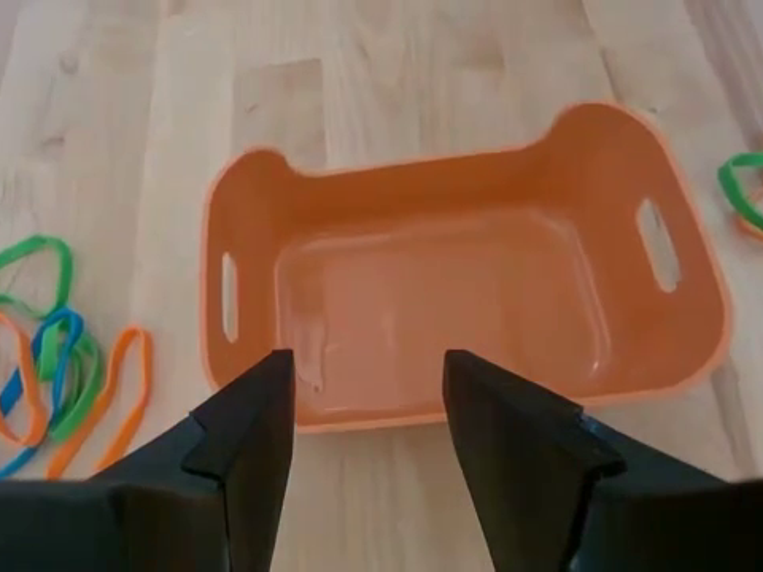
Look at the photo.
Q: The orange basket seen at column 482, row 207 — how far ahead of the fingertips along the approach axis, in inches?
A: 4.8
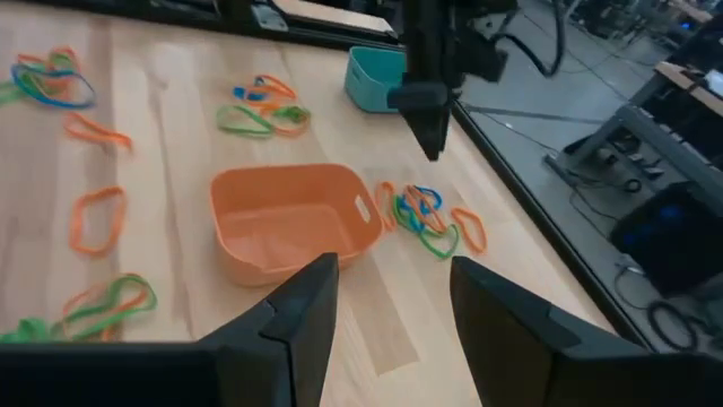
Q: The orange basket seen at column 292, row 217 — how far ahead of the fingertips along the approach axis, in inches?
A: 10.8
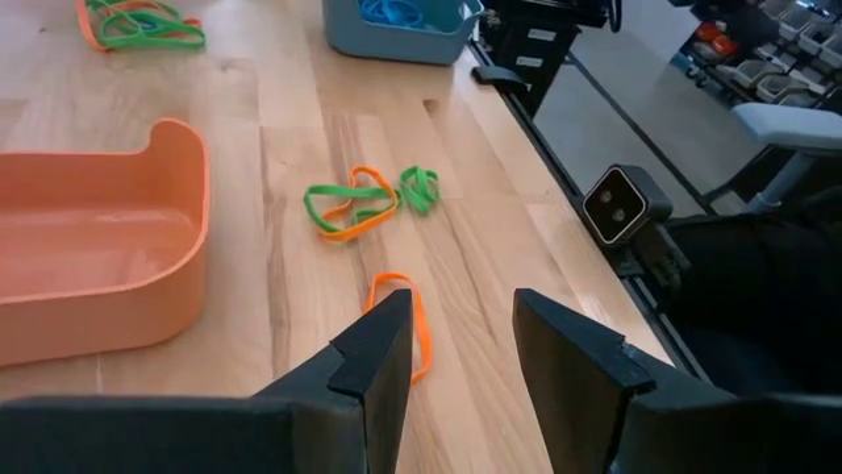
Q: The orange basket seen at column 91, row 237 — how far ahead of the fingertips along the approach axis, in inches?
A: 4.2
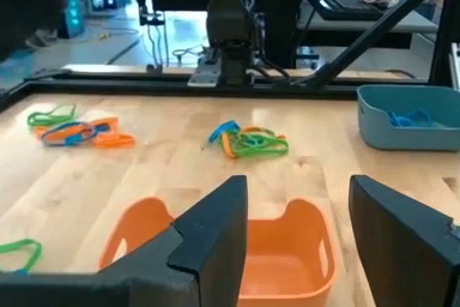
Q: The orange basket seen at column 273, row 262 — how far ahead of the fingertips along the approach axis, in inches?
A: 6.8
